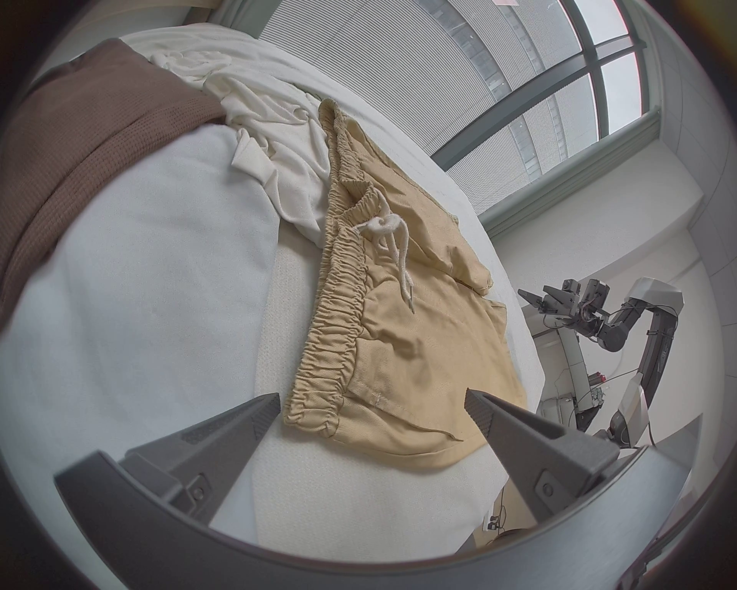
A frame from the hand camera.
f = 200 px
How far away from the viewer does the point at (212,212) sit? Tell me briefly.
0.093 metres or so.
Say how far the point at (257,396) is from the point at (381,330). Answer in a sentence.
It's about 0.085 metres.
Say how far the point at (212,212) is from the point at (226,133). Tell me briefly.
About 0.072 metres.
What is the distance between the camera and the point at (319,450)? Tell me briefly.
Depth: 0.094 metres.
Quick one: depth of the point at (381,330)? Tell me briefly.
0.133 metres or so.
